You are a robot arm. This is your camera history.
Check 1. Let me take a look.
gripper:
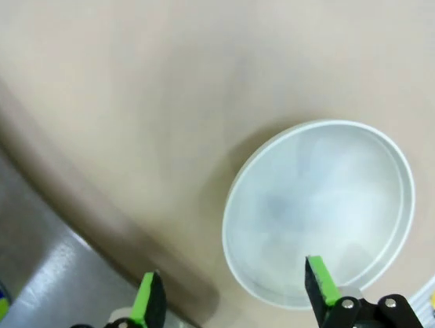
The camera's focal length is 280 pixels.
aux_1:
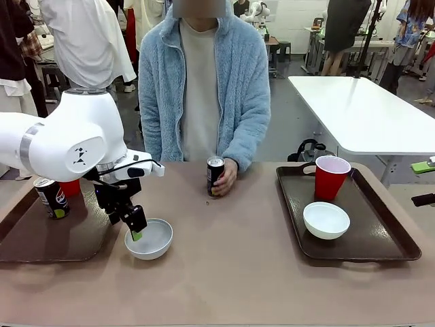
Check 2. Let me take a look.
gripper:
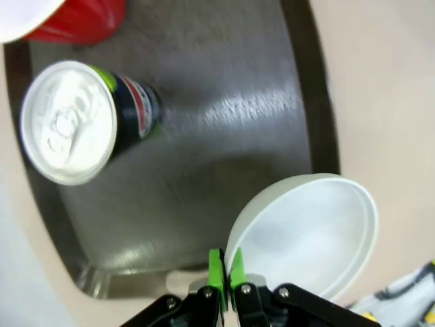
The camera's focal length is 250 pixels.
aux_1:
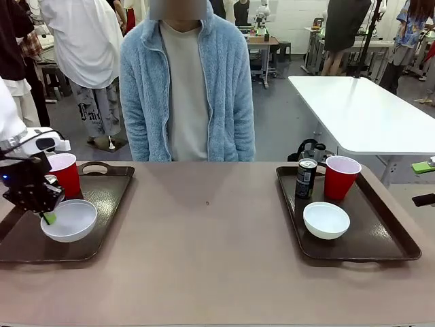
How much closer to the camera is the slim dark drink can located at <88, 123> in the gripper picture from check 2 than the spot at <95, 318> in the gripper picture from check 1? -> 12cm
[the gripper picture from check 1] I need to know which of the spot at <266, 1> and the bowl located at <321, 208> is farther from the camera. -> the bowl located at <321, 208>
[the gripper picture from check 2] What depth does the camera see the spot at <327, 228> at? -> 15cm
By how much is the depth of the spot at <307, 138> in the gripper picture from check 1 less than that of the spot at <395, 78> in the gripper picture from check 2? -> 4cm
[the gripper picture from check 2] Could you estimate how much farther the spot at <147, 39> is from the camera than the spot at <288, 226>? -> 4cm
